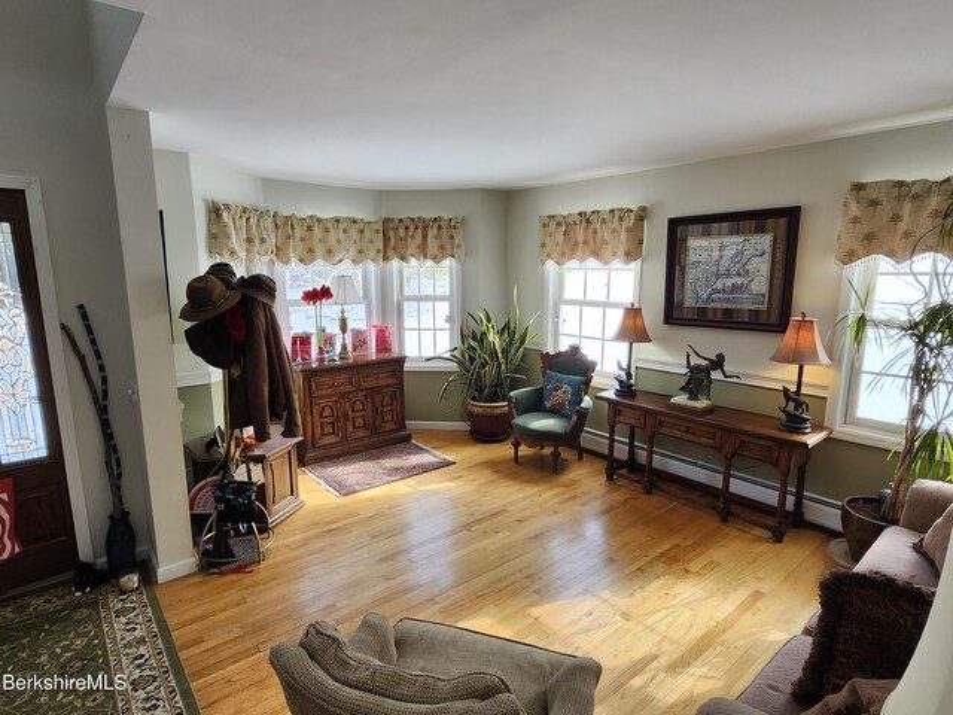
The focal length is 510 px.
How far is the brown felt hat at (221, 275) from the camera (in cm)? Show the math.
Endpoints: (208, 268), (235, 288)
Real size: about 17.4 cm
Apparent size = sqrt((235 - 208)^2 + (288 - 268)^2) = 34 px
Distance from the camera = focal length * real size / apparent size = 510 * 17.4 / 34 = 261.0 cm
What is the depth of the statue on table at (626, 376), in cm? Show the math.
Endpoints: (619, 360), (624, 395)
Real size: about 27.2 cm
Apparent size = sqrt((624 - 619)^2 + (395 - 360)^2) = 35 px
Distance from the camera = focal length * real size / apparent size = 510 * 27.2 / 35 = 396.3 cm
